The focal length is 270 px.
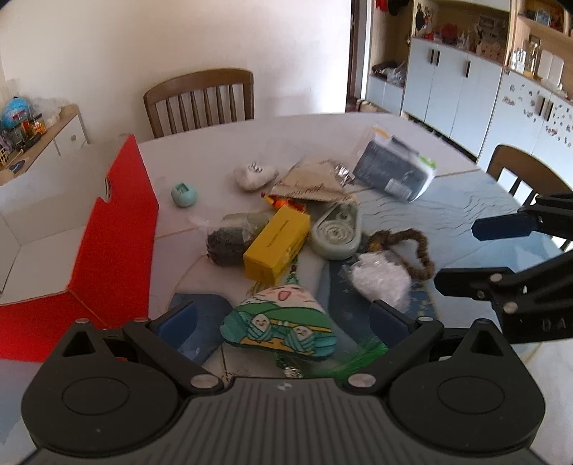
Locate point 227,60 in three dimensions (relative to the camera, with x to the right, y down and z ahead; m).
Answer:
(-0.237, -0.752, 0.940)

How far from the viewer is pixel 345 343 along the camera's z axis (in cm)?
20.0

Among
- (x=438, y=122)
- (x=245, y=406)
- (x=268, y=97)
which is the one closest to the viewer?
(x=245, y=406)

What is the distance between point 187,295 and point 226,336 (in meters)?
0.077

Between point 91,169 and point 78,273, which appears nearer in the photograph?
point 78,273

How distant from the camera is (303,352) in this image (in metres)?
0.165

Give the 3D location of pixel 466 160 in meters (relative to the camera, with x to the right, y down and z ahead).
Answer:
(0.365, -0.156, 0.428)

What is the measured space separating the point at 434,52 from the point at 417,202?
225.9 cm

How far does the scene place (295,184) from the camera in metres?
0.299

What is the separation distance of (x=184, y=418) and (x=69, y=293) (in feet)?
0.384

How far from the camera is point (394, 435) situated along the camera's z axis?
37 mm

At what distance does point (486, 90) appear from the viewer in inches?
51.51

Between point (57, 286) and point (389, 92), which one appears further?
point (389, 92)

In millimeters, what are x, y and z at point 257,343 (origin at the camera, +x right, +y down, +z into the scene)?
(-17, 71, 172)

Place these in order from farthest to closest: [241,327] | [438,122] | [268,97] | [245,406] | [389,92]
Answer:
[389,92]
[438,122]
[268,97]
[241,327]
[245,406]

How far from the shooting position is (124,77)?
0.812 metres

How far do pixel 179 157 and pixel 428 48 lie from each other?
239.1 centimetres

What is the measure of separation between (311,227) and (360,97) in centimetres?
304.5

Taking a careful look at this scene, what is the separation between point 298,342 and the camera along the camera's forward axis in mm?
166

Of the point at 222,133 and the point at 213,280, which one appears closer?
the point at 213,280

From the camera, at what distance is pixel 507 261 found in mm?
250

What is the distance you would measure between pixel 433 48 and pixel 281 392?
2573 mm

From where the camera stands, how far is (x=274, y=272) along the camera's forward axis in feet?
0.739
